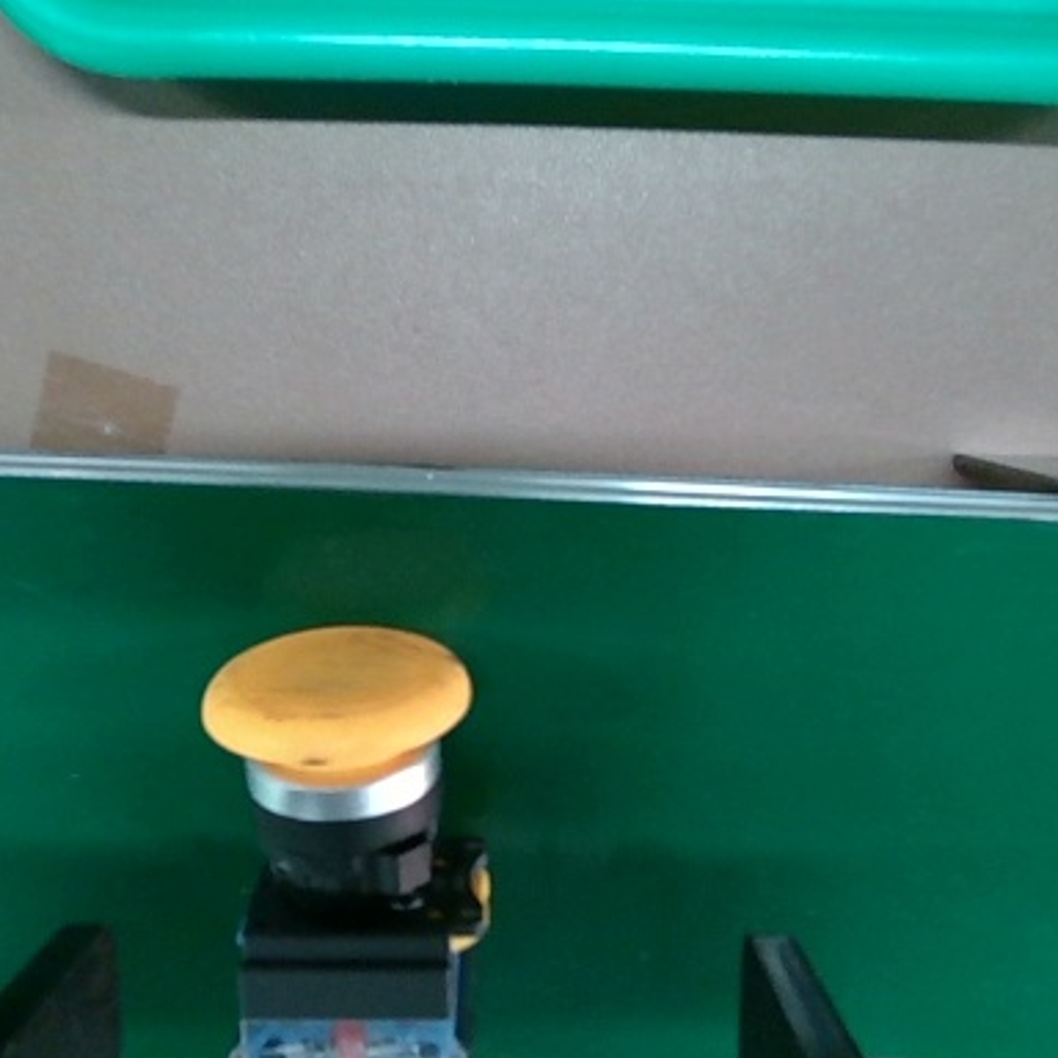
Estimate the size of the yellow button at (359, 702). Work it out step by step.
Actual size ≈ 4.0 cm
Endpoints: (204, 725), (468, 687)
Apparent size = √((468 − 204)² + (725 − 687)²) = 267 px
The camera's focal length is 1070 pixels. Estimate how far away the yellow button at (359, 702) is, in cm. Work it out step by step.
Depth = focal length × actual size ÷ apparent size = 1070 × 4.0 ÷ 267 = 16.0 cm
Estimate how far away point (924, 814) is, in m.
0.18
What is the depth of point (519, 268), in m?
0.23
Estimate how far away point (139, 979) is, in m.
0.19
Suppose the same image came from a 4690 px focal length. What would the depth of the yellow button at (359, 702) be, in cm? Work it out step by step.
Depth = focal length × actual size ÷ apparent size = 4690 × 4.0 ÷ 267 = 70.3 cm
